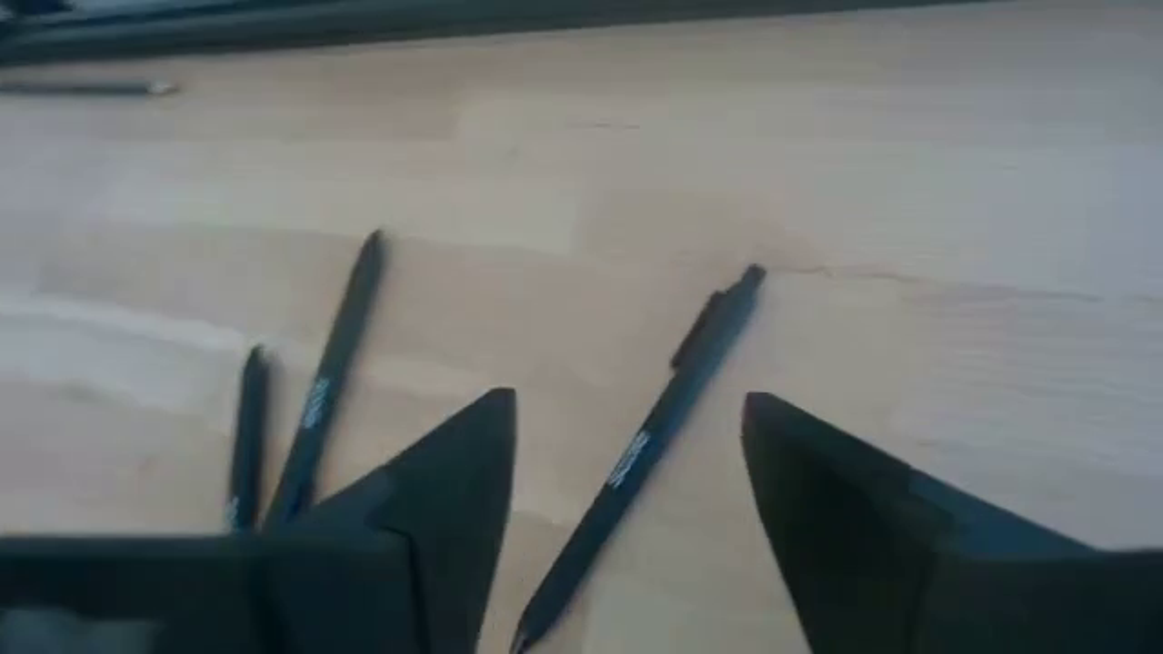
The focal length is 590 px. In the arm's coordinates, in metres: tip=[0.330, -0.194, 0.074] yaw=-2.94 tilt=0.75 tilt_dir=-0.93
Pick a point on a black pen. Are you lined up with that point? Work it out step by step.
Black pen: pixel (640, 442)
Going straight down, the gripper lands at: (714, 462)
Gap right in the picture ≈ -0.022 m
Gap up in the picture ≈ 0.007 m
Picture right, in the arm's axes = (cos(yaw), sin(yaw)) = (cos(-2.94), sin(-2.94)) = (-0.980, -0.200)
Picture up, in the arm's axes = (-sin(yaw), cos(yaw)) = (0.200, -0.980)
Move = gap right * picture right + gap up * picture up = -0.022 * (-0.980, -0.200) + 0.007 * (0.200, -0.980) = (0.023, -0.002) m
Goal = tip + move = (0.330, -0.194) + (0.023, -0.002) = (0.353, -0.196) m
Length of the move = sqrt(0.023^2 + (-0.002)^2) = 0.023 m
Lined up (within 0.02 m)? 0.023 >= 0.02, so no
